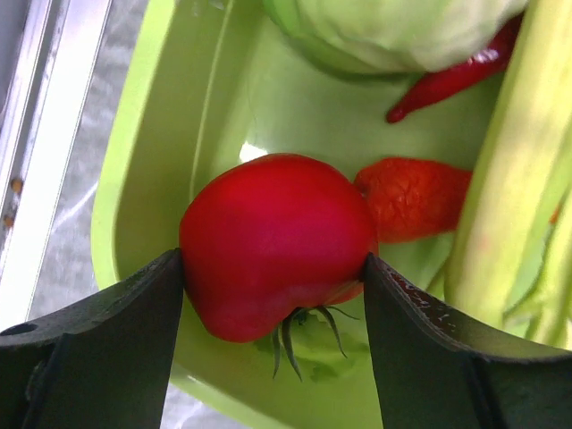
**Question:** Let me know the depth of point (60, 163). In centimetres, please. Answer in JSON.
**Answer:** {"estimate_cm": 22}

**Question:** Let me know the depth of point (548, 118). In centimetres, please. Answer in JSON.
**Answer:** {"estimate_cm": 11}

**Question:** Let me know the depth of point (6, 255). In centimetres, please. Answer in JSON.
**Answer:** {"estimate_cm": 23}

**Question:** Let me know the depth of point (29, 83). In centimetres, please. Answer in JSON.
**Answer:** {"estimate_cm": 22}

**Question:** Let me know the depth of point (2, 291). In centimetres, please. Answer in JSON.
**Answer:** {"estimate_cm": 23}

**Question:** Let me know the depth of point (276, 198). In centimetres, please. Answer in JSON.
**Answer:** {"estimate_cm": 13}

